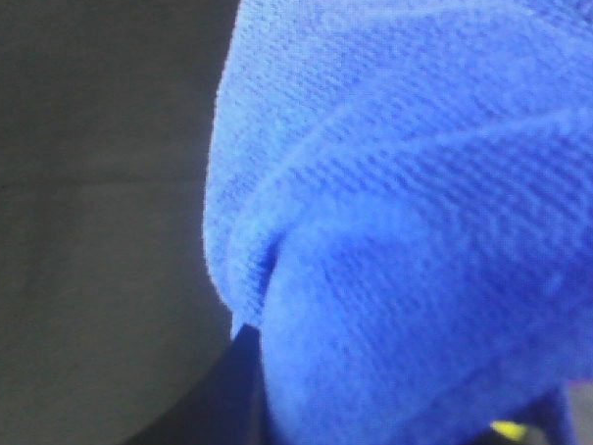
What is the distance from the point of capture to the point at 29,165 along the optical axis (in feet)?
1.999

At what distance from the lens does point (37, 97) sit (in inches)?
25.14

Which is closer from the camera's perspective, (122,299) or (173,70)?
(122,299)

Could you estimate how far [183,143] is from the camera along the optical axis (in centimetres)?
57.5

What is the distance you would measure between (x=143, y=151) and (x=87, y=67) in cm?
15.6

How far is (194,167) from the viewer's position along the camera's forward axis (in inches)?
22.16

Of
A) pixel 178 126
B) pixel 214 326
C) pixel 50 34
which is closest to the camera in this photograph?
pixel 214 326

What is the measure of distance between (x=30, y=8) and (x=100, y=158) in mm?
280

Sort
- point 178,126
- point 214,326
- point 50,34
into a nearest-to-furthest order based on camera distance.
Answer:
point 214,326 → point 178,126 → point 50,34

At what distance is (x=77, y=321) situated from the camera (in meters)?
0.536

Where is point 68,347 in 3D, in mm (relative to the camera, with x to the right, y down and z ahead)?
(-241, 131, 529)

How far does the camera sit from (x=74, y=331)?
53.3 centimetres

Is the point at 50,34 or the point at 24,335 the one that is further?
the point at 50,34

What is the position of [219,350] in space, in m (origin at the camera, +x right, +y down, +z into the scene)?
(-0.077, 0.127, 0.496)

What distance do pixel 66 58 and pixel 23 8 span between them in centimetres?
12.7

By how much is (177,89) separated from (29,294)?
11.39 inches

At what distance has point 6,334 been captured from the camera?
1.799ft

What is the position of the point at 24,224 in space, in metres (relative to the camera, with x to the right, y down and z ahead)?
(-0.319, 0.003, 0.585)

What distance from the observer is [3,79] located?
65.9cm

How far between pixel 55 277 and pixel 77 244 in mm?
43

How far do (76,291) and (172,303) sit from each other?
114mm

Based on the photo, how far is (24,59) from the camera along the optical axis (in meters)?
0.662

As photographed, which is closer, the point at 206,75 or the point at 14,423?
the point at 14,423
